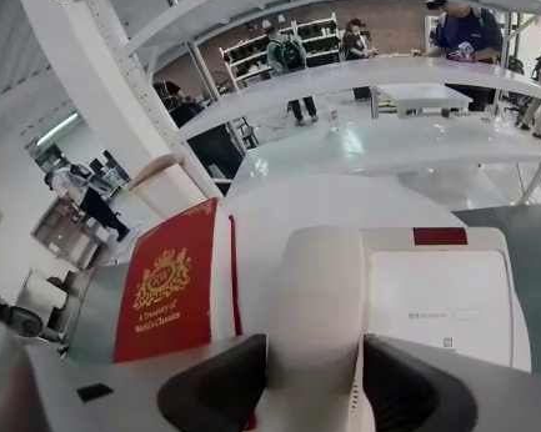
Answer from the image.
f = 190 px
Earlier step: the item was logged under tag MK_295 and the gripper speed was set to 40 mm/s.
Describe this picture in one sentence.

A gripper is holding a white object above a shelf, with a red book to its left, a flat white device to its right, and several people in a large workspace behind.

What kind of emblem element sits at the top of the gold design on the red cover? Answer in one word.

Crown

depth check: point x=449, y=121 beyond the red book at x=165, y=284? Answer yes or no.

yes

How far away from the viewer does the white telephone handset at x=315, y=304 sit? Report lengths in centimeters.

8 cm

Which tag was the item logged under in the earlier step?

The item was logged under tag MK_295.

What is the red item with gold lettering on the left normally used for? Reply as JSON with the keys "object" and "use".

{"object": "book", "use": "reading"}

